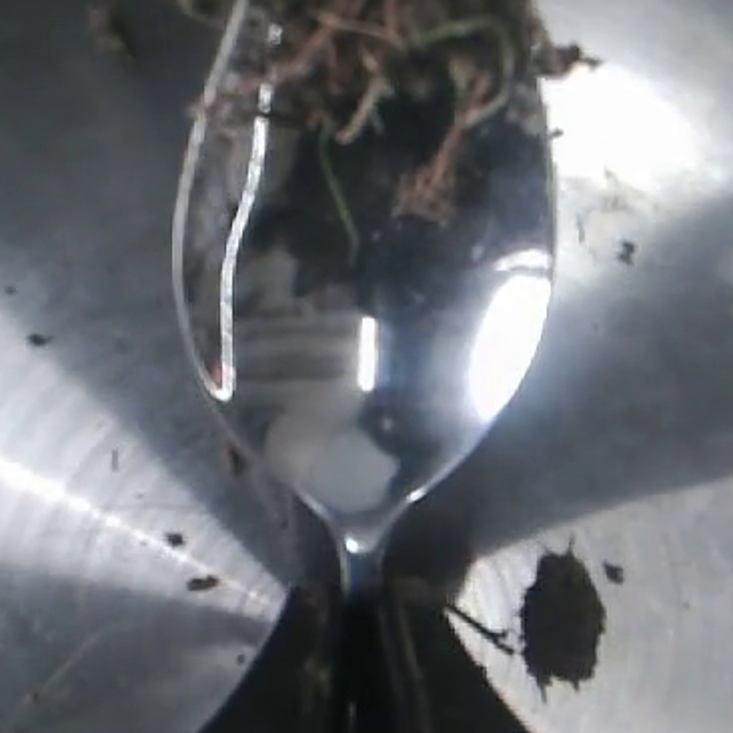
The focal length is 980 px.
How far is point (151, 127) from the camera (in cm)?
11.4
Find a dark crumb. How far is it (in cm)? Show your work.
Position in the image: (561, 611)
Opposite edges: (520, 623), (606, 616)
Apparent size = √((606 − 520)² + (623 − 616)²) = 86 px
Real size ≈ 1.1 cm
Distance from the camera = focal length × real size / apparent size = 980 × 1.1 / 86 = 12.5 cm
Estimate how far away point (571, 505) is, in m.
0.128
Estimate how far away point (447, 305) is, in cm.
10.7
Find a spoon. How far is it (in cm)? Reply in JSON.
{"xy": [361, 339], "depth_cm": 10.6}
